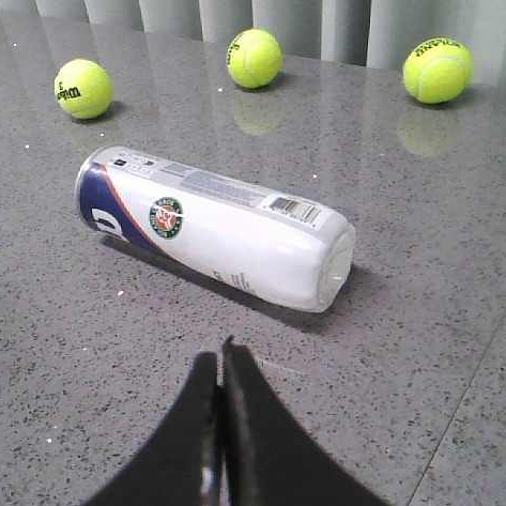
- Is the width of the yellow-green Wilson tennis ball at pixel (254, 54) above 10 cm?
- no
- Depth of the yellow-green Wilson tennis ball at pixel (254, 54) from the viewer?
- From the viewpoint of this photo, the yellow-green Wilson tennis ball at pixel (254, 54) is 23.1 in away.
